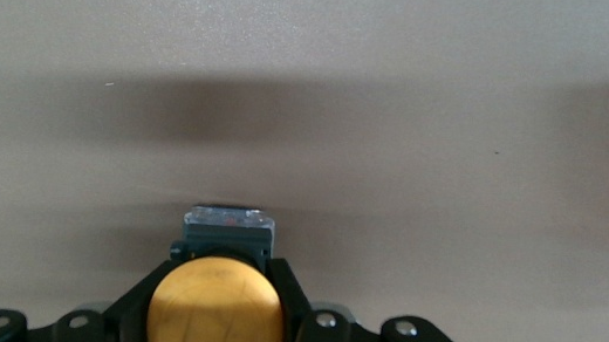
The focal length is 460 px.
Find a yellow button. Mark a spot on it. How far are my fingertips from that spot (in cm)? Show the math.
Where the fingertips would meet: at (227, 283), depth ≈ 16.4 cm
Yellow button: at (213, 315), depth ≈ 12.2 cm
Forward = object depth - fingertip depth = 12.2 - 16.4 = -4.2 cm
Right of the fingertips ≈ -0.1 cm
Down from the fingertips ≈ -0.7 cm
Distance = sqrt(forward^2 + right^2 + down^2) = sqrt((-4.2)^2 + (-0.1)^2 + (-0.7)^2) = 4.3 cm
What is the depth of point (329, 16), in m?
0.197
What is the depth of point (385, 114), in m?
0.204
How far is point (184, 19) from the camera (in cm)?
19.5
